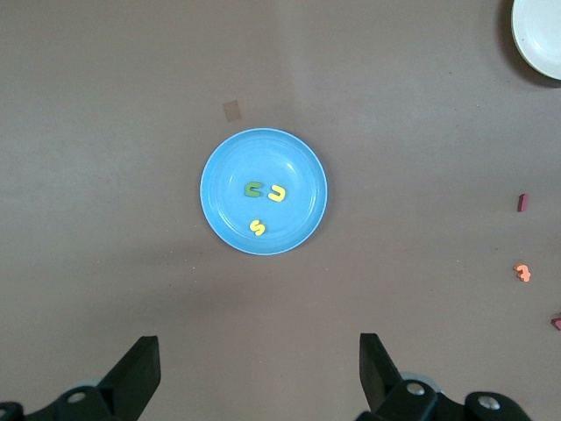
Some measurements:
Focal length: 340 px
How far is the blue plate @ (221, 167) displaced sideways from the gripper fingers? Answer: Left by 9 cm.
how far till the fingertips are even with the blue plate @ (221, 167) Answer: 38 cm.
Which direction along the image's vertical axis must the gripper shift to point at the blue plate @ (221, 167)? Answer: Up.
